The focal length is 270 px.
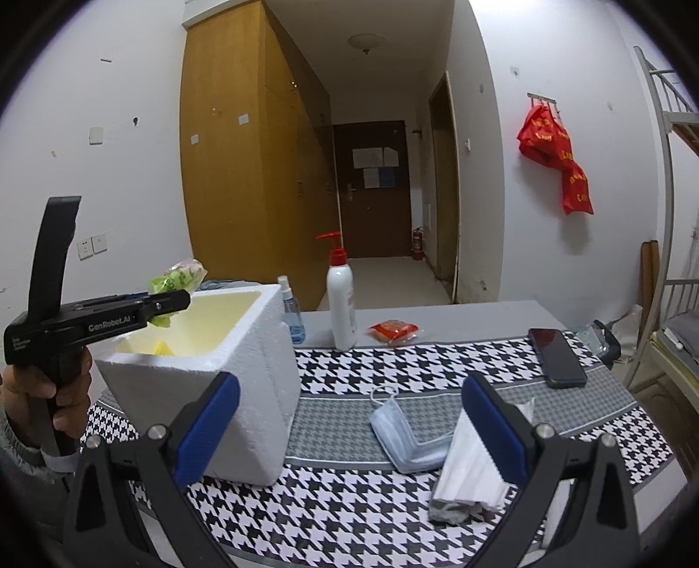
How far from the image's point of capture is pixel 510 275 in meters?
1.25

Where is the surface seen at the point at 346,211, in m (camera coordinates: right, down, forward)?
(-0.055, -1.254, 3.780)

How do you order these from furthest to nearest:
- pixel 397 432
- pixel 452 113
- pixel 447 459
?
pixel 452 113
pixel 397 432
pixel 447 459

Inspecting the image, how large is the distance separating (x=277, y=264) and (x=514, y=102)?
164.9 cm

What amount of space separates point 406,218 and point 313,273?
2.02m

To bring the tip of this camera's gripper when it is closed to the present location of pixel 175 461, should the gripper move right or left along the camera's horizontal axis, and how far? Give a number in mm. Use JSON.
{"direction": "left", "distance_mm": 52}

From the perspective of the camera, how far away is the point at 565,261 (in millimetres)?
1169

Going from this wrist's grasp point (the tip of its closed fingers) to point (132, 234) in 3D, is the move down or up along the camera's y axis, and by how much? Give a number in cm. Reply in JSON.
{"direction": "up", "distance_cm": 35.2}

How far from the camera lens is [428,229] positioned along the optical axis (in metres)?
3.27

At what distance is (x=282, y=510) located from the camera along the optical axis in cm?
19.4

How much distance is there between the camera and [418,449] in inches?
8.52

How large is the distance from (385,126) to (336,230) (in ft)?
5.58

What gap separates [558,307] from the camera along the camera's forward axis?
4.182ft

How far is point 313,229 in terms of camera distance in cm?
240.4

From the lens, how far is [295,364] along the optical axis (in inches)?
13.72

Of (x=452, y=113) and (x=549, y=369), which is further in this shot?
(x=452, y=113)

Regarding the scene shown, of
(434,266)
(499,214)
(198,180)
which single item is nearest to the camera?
(499,214)

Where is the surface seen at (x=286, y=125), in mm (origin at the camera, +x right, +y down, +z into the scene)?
(-454, -1236, 1601)

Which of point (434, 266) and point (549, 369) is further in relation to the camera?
point (434, 266)

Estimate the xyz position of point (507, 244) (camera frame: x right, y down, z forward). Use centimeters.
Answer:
(81.5, -27.5, 119.8)

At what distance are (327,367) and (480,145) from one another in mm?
1578

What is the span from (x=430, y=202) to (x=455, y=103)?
1.52m

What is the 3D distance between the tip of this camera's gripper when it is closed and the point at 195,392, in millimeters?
127

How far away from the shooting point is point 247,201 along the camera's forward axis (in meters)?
1.37

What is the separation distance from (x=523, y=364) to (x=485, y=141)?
140.2cm

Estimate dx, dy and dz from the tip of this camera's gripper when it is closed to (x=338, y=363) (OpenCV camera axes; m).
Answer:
(-0.020, 0.071, 0.297)
